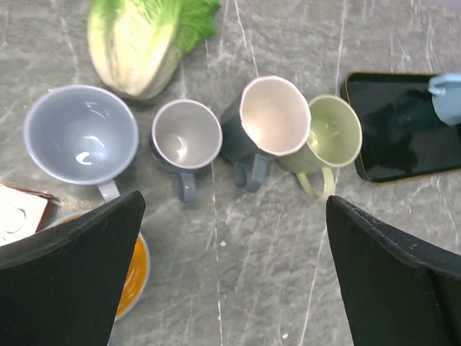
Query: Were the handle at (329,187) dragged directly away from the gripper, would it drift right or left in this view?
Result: right
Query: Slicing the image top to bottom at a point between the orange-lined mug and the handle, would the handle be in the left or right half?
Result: right
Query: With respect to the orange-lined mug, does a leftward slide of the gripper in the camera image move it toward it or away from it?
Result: toward it
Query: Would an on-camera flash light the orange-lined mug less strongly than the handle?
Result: no
